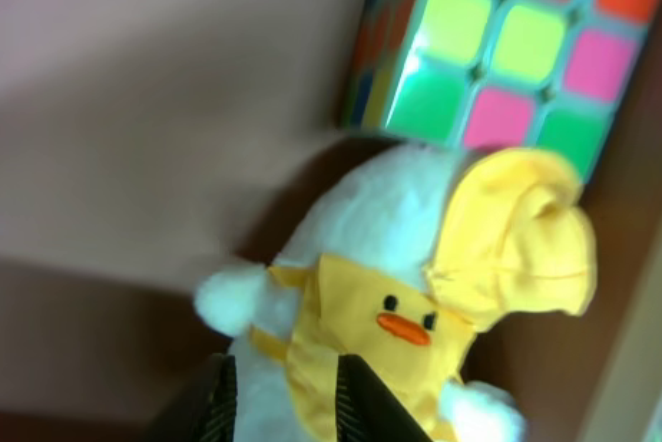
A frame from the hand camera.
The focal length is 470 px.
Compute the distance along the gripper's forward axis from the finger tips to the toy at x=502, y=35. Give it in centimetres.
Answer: 4.6cm
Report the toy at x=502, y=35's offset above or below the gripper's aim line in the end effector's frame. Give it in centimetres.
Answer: Up 6.3cm
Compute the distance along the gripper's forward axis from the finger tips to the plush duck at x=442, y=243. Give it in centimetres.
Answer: 2.7cm
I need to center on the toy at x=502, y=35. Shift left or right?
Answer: Right
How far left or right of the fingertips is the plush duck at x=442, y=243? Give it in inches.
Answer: Right 1.6in
